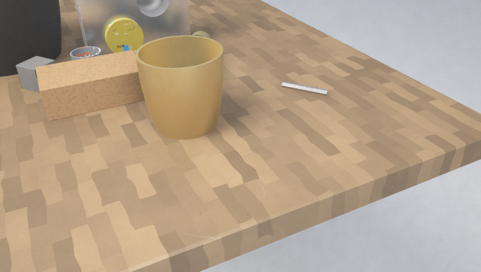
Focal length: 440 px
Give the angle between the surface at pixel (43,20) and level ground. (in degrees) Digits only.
83
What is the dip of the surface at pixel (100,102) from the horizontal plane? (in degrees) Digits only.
90
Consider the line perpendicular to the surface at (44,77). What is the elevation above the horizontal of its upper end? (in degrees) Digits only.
90
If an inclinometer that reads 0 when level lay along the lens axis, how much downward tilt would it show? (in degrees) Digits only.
33
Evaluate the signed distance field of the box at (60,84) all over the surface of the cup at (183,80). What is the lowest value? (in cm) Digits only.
3
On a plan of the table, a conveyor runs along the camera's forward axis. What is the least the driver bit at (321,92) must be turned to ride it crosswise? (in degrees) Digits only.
26
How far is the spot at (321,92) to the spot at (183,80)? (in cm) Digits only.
18
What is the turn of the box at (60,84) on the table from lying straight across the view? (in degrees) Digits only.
25
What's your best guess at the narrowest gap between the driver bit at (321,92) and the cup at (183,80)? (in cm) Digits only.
9
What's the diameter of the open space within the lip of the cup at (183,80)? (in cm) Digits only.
8
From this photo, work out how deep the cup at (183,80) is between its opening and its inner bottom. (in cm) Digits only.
7
